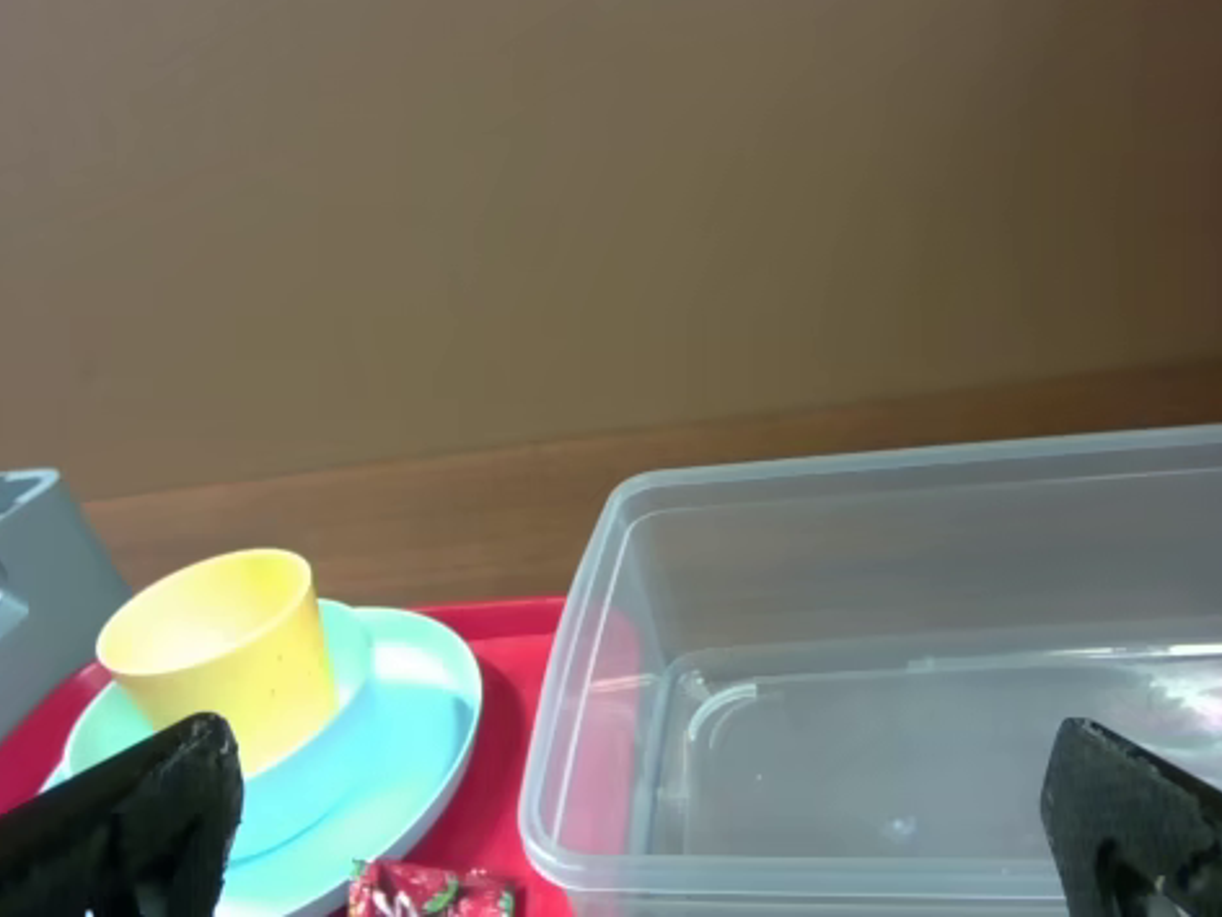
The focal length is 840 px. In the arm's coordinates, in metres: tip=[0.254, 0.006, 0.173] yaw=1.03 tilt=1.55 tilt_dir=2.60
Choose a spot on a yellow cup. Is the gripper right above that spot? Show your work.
Yellow cup: at (239, 602)
Where the gripper would land: below the picture
Offset right in the picture ≈ -0.175 m
Offset up in the picture ≈ 0.200 m
Picture right, in the arm's axes = (cos(yaw), sin(yaw)) = (cos(1.03), sin(1.03)) = (0.515, 0.857)
Picture up, in the arm's axes = (-sin(yaw), cos(yaw)) = (-0.857, 0.515)
Move = offset right × picture right + offset up × picture up = -0.175 × (0.515, 0.857) + 0.200 × (-0.857, 0.515) = (-0.262, -0.047) m
Goal = tip + move = (0.254, 0.006) + (-0.262, -0.047) = (-0.008, -0.041) m
Distance to move = √((-0.262)² + (-0.047)²) = 0.266 m
Lined up (within 0.02 m)? 0.266 ≥ 0.02, so no
